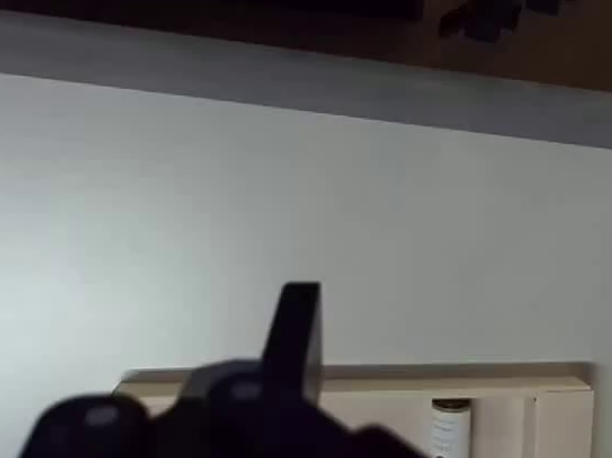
Q1. what depth is the spot at (512, 110) at
Report lengths in metres. Reply in plain English.
A1. The spot at (512, 110) is at a depth of 0.489m.

Q2. The spot at (405, 276) is how far from the camera? Report lengths in metres. Reply in plain English.
A2. The spot at (405, 276) has a depth from the camera of 0.498m.

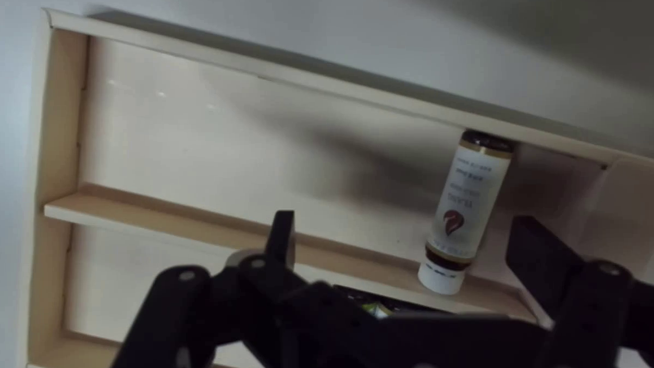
Q3. what depth is the spot at (542, 338) at
Report lengths in metres. Reply in plain English.
A3. The spot at (542, 338) is at a depth of 0.088m.

Q4. The spot at (170, 10) is how far from the camera? Report lengths in metres. Reply in plain English.
A4. The spot at (170, 10) has a depth from the camera of 0.188m.

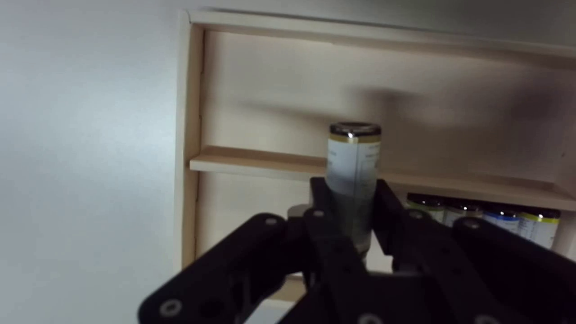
Q5. what depth is the spot at (542, 196) at
Report lengths in metres. Reply in plain English.
A5. The spot at (542, 196) is at a depth of 0.214m.

Q6. The spot at (507, 162) is how far from the camera? Report lengths in metres. Reply in plain English.
A6. The spot at (507, 162) has a depth from the camera of 0.226m.

